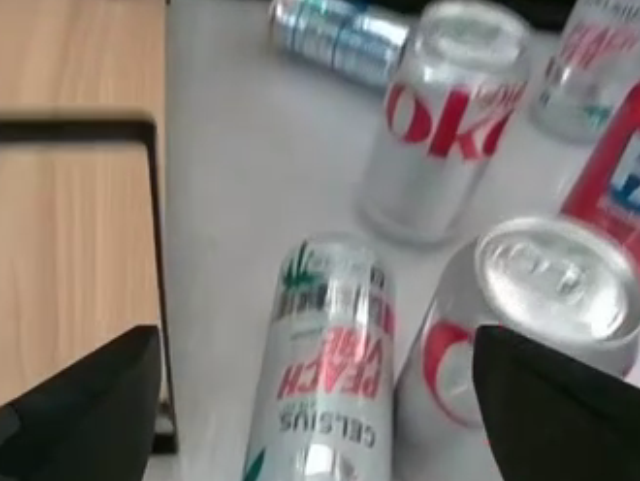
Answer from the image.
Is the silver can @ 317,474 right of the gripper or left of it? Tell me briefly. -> Right, judging by the image.
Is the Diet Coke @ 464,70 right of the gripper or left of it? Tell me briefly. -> Right, judging by the image.
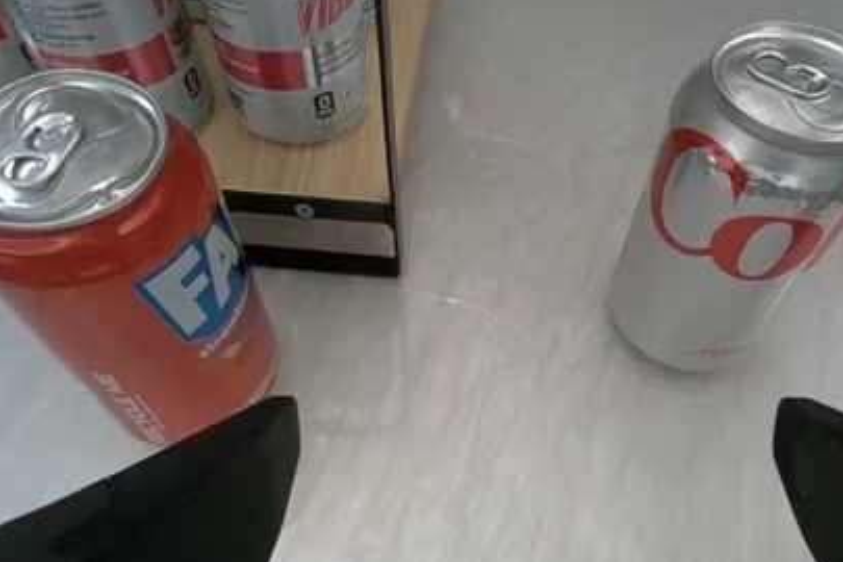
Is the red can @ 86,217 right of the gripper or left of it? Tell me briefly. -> Left, judging by the image.
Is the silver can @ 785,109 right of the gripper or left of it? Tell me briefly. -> Right, judging by the image.
